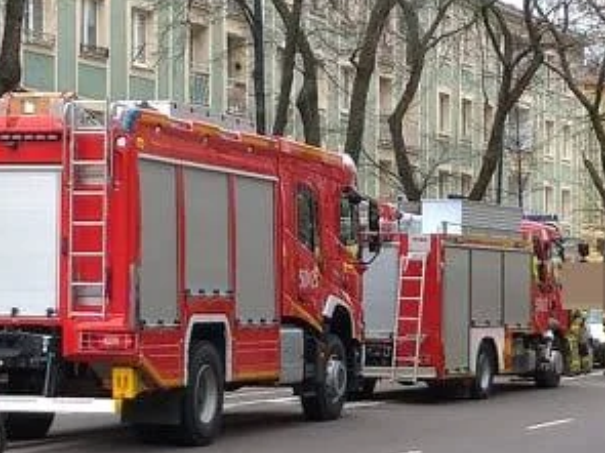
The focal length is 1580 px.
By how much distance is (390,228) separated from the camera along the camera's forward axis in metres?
24.8

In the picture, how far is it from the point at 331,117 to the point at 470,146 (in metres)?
9.90

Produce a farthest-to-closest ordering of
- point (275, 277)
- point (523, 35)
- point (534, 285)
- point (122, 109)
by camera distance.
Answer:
point (523, 35) → point (534, 285) → point (275, 277) → point (122, 109)

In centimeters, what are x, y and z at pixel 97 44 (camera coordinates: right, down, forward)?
(-597, -533, 4737)

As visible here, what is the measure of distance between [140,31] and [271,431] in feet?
102

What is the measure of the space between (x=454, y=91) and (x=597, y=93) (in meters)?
22.9

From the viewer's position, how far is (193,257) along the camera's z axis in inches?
665

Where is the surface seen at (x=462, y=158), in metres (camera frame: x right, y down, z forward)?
(6.86, -2.91, 67.76)

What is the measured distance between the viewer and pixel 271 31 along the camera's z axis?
177 feet

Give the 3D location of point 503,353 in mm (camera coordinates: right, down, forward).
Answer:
(3450, 2183, 26980)

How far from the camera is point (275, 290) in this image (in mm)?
18941

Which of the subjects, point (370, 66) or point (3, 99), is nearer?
point (3, 99)

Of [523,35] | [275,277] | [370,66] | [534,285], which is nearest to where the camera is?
[275,277]

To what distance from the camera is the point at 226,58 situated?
2096 inches

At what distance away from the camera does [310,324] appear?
19981mm

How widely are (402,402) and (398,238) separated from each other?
8.86 feet

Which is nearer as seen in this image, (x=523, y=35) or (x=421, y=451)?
(x=421, y=451)

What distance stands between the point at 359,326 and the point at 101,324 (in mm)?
6671

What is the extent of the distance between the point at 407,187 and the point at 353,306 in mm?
17086

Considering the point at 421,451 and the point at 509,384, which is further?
the point at 509,384

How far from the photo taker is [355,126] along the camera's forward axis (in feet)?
112

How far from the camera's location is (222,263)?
17530mm

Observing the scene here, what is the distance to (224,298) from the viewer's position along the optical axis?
57.7 feet
